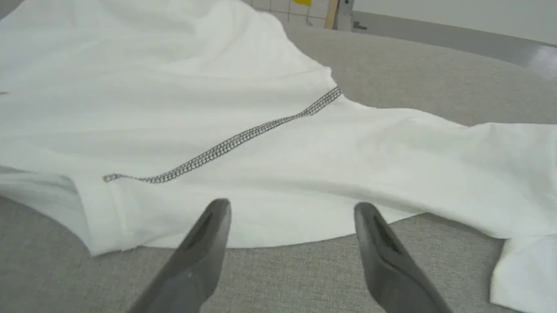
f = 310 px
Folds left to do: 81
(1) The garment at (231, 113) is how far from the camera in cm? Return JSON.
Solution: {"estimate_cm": 24.5}
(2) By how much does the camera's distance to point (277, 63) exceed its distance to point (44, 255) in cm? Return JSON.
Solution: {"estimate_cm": 11.1}
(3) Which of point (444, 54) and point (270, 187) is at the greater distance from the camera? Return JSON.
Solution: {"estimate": "point (444, 54)"}
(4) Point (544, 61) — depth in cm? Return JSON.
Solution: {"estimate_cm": 98.9}
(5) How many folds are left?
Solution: 81 folds
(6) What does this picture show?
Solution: A white garment with a dark seam lying on a grey surface, with two dark gripper fingers in front of it.
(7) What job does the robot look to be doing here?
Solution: Handling or folding a garment
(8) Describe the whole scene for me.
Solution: A white piece of clothing with a dark stitched seam lies spread out on a grey, fabric-like surface. Two dark gripper fingers reach in from the bottom edge, open and close to the cloth. Past the far edge of the surface there's a strip of lighter background with a few small items.
